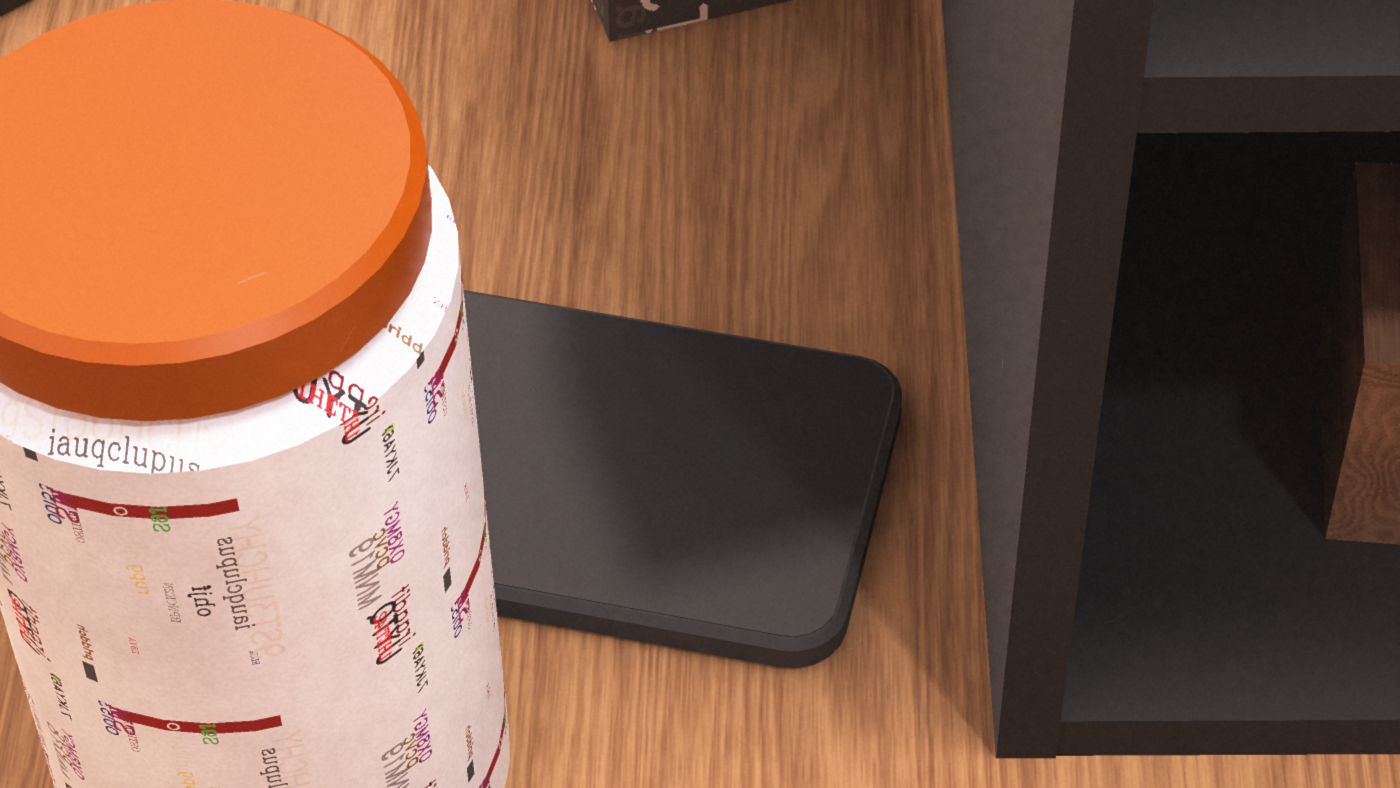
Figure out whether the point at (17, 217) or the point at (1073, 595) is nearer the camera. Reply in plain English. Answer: That would be the point at (17, 217).
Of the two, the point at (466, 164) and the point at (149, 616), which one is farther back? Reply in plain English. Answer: I'd go with the point at (466, 164).
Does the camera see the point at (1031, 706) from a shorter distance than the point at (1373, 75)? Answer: no
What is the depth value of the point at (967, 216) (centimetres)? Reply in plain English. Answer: The point at (967, 216) sits about 59.0 cm away.
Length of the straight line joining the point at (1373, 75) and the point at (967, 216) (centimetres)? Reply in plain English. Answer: About 18.2 cm apart.
